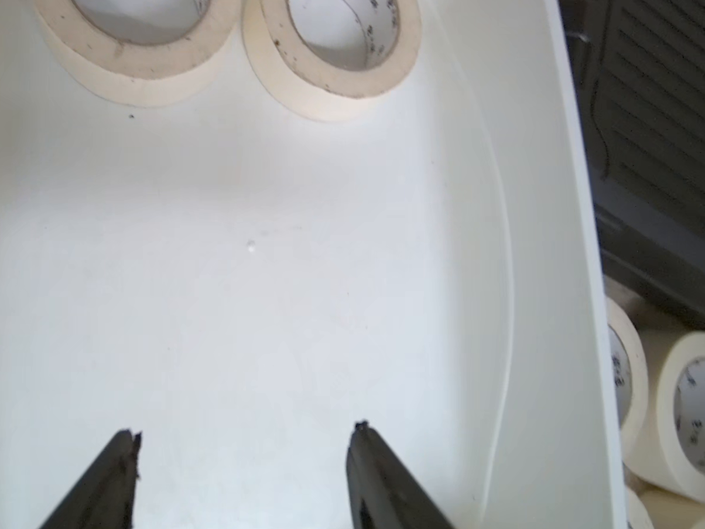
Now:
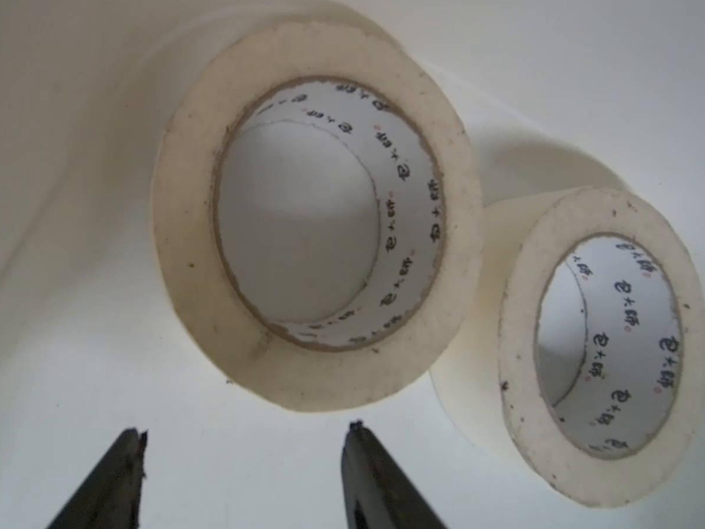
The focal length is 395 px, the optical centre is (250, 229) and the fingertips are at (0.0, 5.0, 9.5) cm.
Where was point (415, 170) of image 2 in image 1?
out of view
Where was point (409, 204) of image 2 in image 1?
out of view
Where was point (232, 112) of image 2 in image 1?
out of view
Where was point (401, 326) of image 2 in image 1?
[199, 22]
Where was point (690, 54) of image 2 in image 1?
out of view
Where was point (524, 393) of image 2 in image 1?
[291, 44]
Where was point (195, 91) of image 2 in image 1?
out of view
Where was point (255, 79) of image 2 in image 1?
out of view
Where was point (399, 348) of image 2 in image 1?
[201, 34]
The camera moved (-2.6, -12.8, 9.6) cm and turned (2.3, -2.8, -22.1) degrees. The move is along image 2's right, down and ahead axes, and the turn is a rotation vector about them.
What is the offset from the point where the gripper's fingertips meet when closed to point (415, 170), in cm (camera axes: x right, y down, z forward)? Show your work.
Same point in image 1: out of view, so can't triangulate
Depth ≈ 14.1 cm
Right of the camera = (x − centre x) × depth ÷ focal length = (415 − 250) × 14.1 ÷ 395 = 5.9 cm
Down from the camera = (y − centre y) × depth ÷ focal length = (170 − 229) × 14.1 ÷ 395 = -2.1 cm
From the fingertips = (right, down, depth) − fingertips = (5.9, -2.1, 14.1) − (0.0, 5.0, 9.5) = (5.9, -7.1, 4.6) cm
Between the fingers? no
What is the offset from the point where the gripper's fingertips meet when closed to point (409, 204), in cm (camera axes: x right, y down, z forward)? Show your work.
Same point in image 1: out of view, so can't triangulate
Depth ≈ 14.8 cm
Right of the camera = (x − centre x) × depth ÷ focal length = (409 − 250) × 14.8 ÷ 395 = 6.0 cm
Down from the camera = (y − centre y) × depth ÷ focal length = (204 − 229) × 14.8 ÷ 395 = -0.9 cm
From the fingertips = (right, down, depth) − fingertips = (6.0, -0.9, 14.8) − (0.0, 5.0, 9.5) = (6.0, -5.9, 5.3) cm
Between the fingers? no
